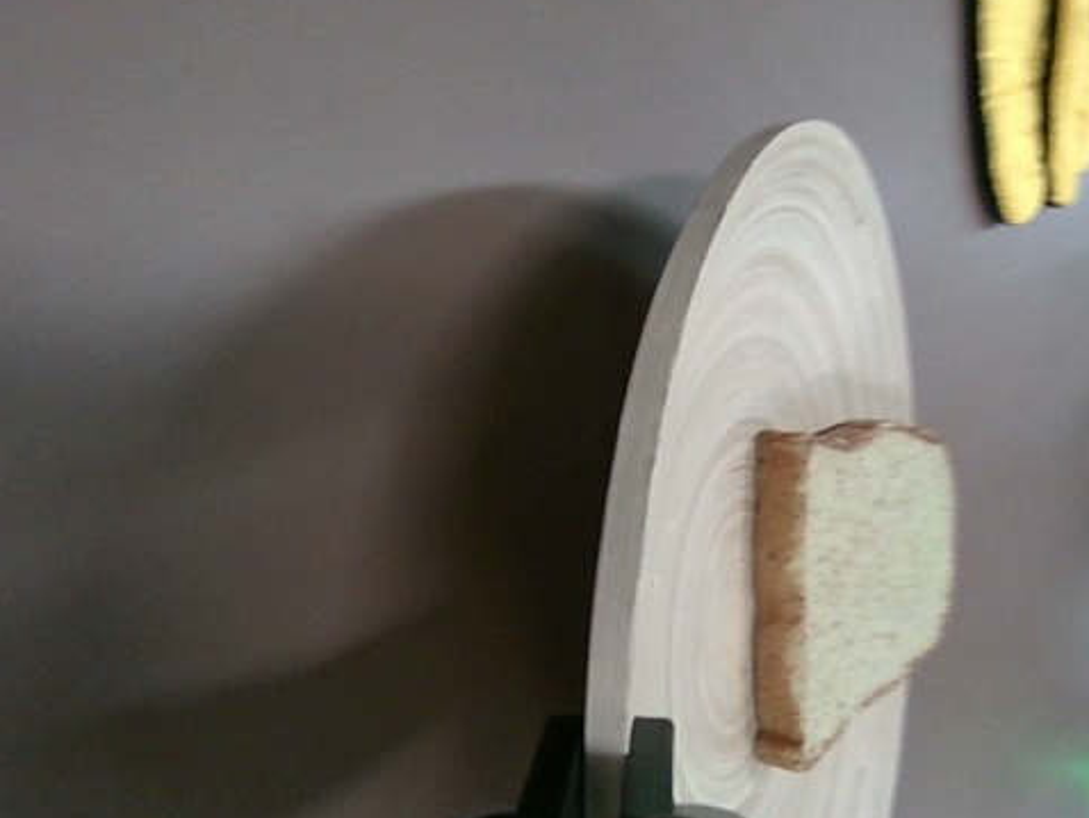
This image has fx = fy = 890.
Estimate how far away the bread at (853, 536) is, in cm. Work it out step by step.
True span: about 9.7 cm
Opposite edges: (853, 422), (853, 718)
Span in pixels = 718 - 422 = 296 px
Distance from the camera = focal length * true span / span in pixels = 890 * 9.7 / 296 = 29.2 cm
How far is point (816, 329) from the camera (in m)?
0.274
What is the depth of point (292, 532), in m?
0.203
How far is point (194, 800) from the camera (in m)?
0.187
